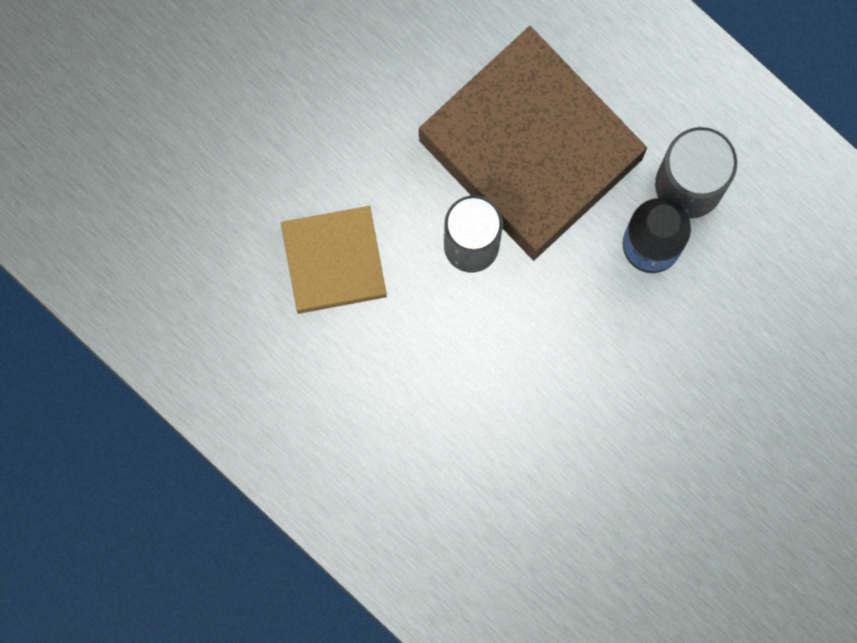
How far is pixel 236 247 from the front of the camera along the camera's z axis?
264.8cm

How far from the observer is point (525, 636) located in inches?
102.47

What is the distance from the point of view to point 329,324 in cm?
263.9

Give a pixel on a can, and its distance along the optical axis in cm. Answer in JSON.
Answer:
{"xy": [697, 170], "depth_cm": 253.4}

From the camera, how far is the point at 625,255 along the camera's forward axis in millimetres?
2643

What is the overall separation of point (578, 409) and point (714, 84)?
0.338 m

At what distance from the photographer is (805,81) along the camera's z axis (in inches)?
139.08

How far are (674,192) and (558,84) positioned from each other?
0.498 feet

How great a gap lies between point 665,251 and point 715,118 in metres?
0.185

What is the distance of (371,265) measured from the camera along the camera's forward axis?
2619mm

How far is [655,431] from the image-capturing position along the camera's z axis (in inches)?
103.40

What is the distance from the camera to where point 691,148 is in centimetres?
253.6

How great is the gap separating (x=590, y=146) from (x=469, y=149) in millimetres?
113

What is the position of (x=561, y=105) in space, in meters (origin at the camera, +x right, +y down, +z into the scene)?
(0.124, -0.201, 2.597)

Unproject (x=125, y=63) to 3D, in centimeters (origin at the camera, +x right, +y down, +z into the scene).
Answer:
(-29.0, -24.7, 267.1)
